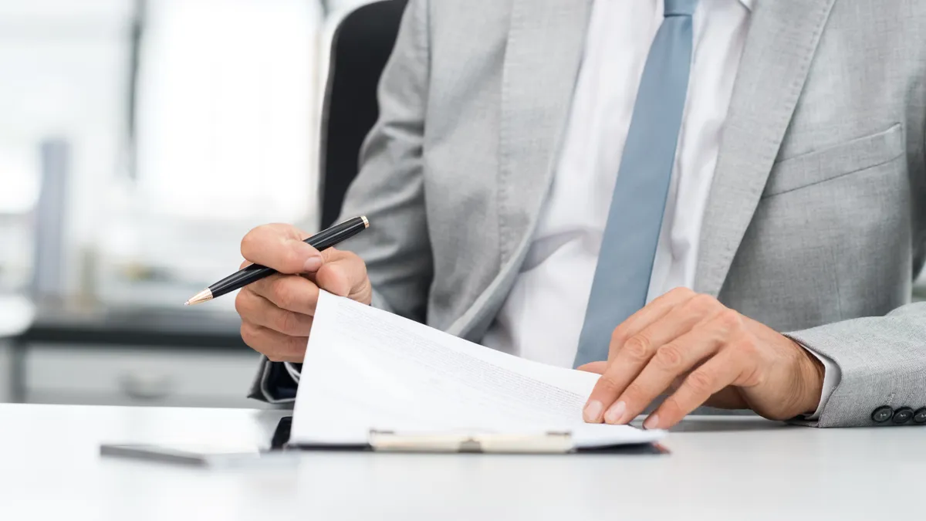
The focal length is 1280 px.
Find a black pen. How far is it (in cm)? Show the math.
Location: (267, 272)
Edge pixels: (185, 305), (366, 220)
Size in pixels = √((366 - 185)² + (305 - 220)²) = 200 px
Actual size ≈ 14.1 cm
Depth = focal length · actual size / size in pixels = 1280 · 14.1 / 200 = 90.2 cm
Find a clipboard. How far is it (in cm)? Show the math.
Location: (468, 444)
Edge pixels: (273, 436), (667, 450)
Size in pixels = √((667 - 273)² + (450 - 436)²) = 394 px
Actual size ≈ 21.2 cm
Depth = focal length · actual size / size in pixels = 1280 · 21.2 / 394 = 68.9 cm
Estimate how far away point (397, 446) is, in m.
0.689
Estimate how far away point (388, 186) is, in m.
1.229
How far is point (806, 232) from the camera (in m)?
1.031
